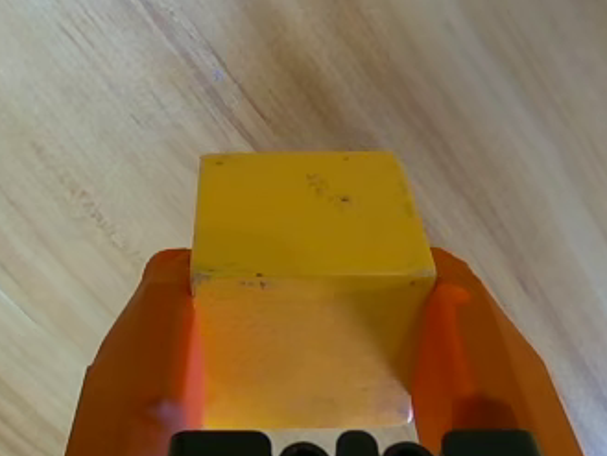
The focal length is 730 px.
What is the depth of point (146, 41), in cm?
18.7
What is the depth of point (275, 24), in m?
0.184
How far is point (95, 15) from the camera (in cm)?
18.4
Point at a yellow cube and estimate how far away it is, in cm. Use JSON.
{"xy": [314, 268], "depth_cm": 12.0}
